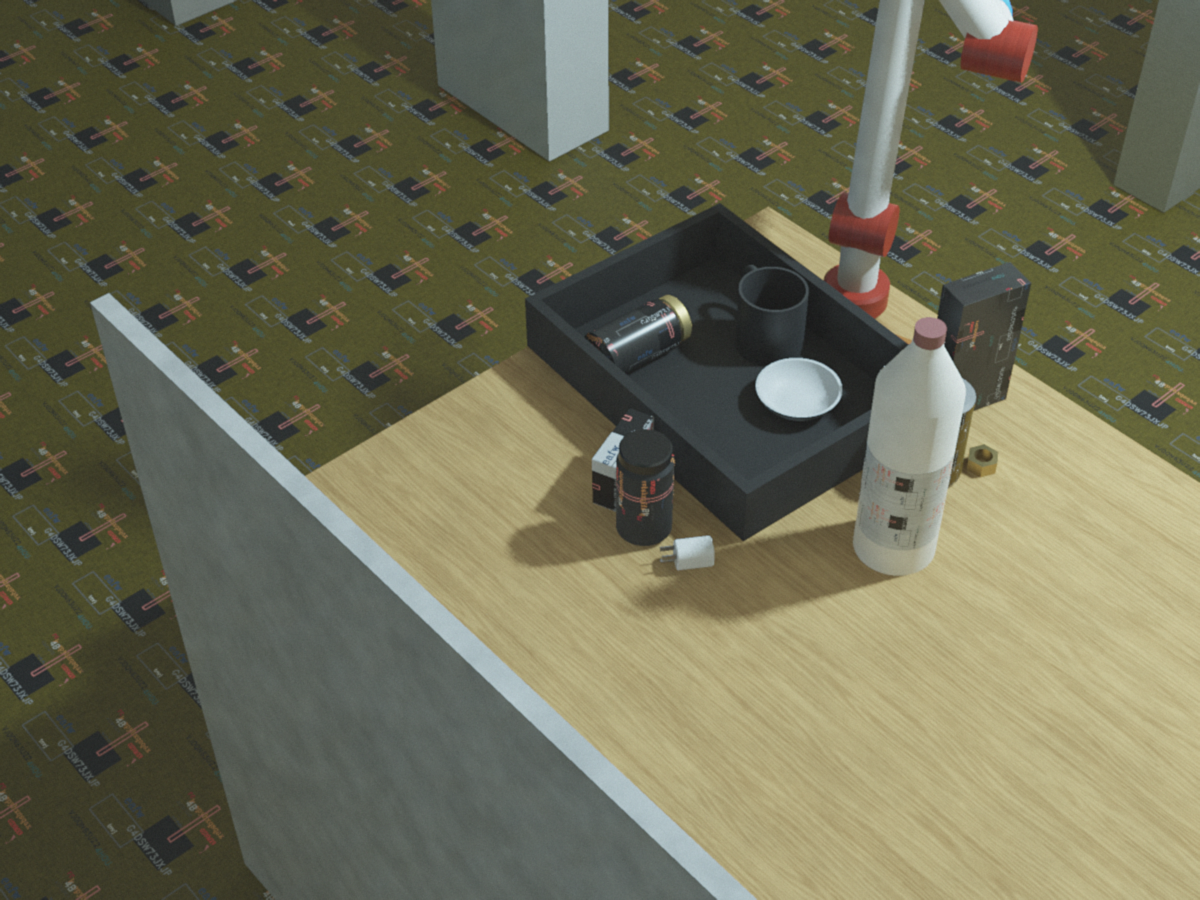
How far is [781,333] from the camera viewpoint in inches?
81.47

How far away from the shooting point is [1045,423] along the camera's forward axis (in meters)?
2.04

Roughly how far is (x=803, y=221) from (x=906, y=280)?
24.3cm

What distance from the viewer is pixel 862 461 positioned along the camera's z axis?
1977 mm

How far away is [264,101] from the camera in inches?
141.76

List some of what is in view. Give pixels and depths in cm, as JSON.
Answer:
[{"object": "bottle", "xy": [909, 454], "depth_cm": 175.1}, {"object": "mug", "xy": [770, 315], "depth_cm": 204.9}]

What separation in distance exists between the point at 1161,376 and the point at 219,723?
1.74 meters

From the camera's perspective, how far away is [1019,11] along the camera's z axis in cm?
382.3

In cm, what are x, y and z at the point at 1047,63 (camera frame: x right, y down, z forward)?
(93.0, -80.3, 368.1)

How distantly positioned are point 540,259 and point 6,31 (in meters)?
1.40

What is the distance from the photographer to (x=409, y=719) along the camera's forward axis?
1.53 metres

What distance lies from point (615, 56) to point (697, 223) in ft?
5.31

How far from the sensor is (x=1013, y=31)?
75.28 inches

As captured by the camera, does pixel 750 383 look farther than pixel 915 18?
Yes

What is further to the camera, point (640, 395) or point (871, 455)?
point (640, 395)

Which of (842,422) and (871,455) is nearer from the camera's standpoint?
(871,455)

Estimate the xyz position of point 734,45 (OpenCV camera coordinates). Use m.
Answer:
(0.284, -0.853, 3.736)

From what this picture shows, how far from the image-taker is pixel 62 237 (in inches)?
129.64
